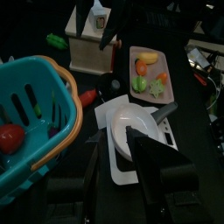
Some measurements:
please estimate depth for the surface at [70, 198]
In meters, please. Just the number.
0.069

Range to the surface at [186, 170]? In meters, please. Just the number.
0.073

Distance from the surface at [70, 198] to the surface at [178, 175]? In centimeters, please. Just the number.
5.6

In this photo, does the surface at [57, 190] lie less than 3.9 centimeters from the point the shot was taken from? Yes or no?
no

